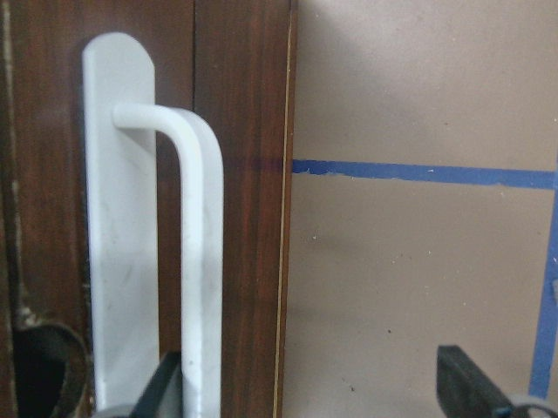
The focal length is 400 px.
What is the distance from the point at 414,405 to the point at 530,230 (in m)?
0.136

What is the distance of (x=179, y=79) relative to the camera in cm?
16.0

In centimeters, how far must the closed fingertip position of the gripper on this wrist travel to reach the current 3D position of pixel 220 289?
5.4

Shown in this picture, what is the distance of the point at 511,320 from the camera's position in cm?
23.9

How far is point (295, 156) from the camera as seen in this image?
0.916 feet

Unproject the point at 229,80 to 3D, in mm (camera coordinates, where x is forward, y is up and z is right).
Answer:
(196, 61, -26)

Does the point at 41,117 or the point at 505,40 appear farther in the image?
the point at 505,40

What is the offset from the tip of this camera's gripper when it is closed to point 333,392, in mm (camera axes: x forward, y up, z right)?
(130, -74, 25)

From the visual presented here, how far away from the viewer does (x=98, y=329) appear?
128mm

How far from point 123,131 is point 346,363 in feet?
0.743

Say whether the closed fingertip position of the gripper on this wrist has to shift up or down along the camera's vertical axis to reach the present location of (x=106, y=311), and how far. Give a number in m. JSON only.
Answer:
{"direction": "up", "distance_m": 0.026}

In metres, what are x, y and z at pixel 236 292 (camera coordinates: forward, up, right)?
(0.225, -0.048, -0.026)

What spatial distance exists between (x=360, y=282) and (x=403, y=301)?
0.098 ft

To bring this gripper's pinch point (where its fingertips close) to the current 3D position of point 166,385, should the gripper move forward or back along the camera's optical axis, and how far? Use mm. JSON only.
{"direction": "back", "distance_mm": 40}

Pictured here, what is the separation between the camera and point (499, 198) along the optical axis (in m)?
0.234

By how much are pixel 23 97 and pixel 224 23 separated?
0.357ft

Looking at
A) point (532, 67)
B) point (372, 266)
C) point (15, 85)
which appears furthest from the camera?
point (372, 266)

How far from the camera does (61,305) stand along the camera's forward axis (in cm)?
11.9

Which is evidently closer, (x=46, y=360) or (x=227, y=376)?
(x=46, y=360)

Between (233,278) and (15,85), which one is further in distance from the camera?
(233,278)

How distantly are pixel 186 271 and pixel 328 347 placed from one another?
194 millimetres

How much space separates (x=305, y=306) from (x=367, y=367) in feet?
0.191

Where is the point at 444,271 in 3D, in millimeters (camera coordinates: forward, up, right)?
(250, -40, 100)

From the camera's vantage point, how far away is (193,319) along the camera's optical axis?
12.3 centimetres

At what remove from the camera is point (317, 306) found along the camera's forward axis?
0.286 metres

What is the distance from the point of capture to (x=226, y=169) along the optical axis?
20.2 cm

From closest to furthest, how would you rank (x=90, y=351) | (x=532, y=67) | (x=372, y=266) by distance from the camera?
1. (x=90, y=351)
2. (x=532, y=67)
3. (x=372, y=266)
